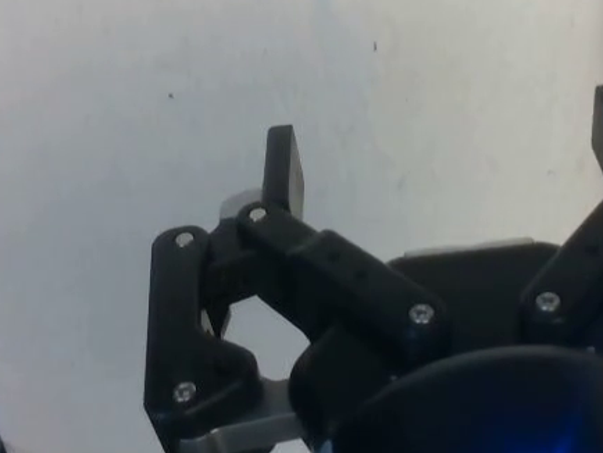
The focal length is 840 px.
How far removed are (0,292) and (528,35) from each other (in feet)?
1.190

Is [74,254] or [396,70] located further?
[74,254]

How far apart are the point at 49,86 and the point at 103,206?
0.256ft

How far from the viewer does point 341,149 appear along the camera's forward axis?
18.45 inches

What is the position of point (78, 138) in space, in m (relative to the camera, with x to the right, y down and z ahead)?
(-0.125, -0.049, 0.484)

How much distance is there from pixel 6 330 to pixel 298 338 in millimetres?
195

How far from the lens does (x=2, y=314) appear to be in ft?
1.862

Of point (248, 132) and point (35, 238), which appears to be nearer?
point (248, 132)

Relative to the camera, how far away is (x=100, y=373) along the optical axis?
23.23 inches

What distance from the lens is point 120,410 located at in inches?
24.03

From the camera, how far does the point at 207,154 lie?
0.481 metres

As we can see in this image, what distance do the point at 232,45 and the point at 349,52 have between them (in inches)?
2.38

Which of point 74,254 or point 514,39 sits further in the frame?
point 74,254

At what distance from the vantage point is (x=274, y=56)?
1.450 ft

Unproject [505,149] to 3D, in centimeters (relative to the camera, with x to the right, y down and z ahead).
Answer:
(11.1, -4.2, 45.7)

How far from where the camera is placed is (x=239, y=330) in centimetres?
55.5

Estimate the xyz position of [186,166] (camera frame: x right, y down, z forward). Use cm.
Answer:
(-6.5, -3.4, 48.7)

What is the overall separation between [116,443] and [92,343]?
10.0 centimetres

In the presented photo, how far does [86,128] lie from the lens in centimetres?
48.0

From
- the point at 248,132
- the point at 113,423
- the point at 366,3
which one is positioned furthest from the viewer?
the point at 113,423

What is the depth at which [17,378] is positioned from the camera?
1.974 ft

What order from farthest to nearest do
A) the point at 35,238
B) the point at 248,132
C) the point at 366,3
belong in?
the point at 35,238 > the point at 248,132 > the point at 366,3

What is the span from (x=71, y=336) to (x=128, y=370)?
4.5cm
